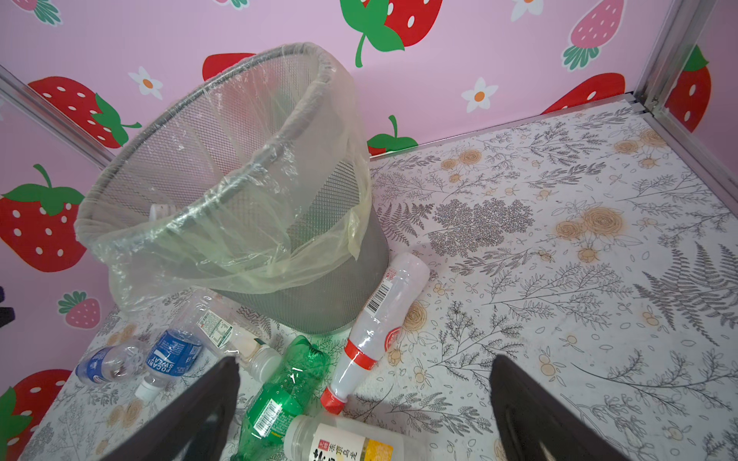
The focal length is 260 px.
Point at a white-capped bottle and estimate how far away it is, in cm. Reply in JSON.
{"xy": [316, 437], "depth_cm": 26.9}
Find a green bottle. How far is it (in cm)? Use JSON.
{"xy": [285, 394], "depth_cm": 31.0}
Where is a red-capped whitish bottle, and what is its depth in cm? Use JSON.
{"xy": [375, 332], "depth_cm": 31.8}
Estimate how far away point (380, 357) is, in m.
0.32
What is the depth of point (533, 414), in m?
0.07
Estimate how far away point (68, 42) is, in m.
0.50
